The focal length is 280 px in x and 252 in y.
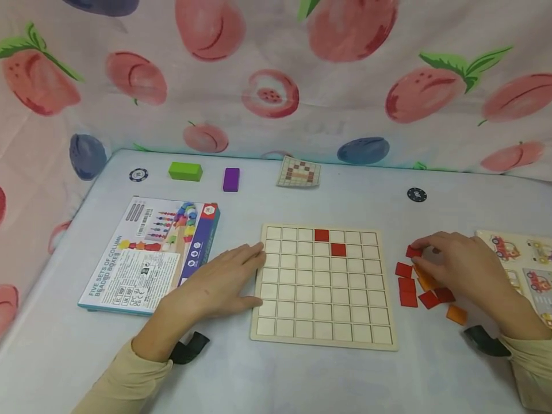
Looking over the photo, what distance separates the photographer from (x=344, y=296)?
455mm

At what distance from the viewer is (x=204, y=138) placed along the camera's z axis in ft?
1.87

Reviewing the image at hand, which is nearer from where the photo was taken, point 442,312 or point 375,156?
point 442,312

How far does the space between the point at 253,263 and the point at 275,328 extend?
0.11 meters

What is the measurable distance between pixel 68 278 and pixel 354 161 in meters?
0.60

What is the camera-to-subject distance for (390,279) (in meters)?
0.47

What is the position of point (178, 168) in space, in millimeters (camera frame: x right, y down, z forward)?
(-203, -89, 574)

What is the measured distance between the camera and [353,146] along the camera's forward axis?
22.14 inches

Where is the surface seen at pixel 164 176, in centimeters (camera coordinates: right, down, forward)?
(-24.2, -7.3, 59.9)

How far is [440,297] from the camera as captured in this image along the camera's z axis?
455 mm

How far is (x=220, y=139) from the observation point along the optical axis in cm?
57.2

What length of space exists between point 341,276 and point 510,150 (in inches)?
16.89

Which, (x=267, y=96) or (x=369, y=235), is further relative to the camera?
(x=369, y=235)

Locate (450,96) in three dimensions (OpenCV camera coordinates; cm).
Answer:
(26.6, -18.7, 42.6)

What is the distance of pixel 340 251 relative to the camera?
500 mm

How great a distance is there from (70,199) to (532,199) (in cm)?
93.7

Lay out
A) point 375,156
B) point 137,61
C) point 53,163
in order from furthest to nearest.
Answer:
point 375,156
point 53,163
point 137,61

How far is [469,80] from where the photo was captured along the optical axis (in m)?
0.39

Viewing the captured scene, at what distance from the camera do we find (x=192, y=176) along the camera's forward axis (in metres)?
0.59

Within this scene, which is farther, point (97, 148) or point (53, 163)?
point (97, 148)

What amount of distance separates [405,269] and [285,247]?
0.701 ft

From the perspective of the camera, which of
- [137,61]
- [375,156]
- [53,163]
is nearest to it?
[137,61]

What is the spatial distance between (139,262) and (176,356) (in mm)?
178
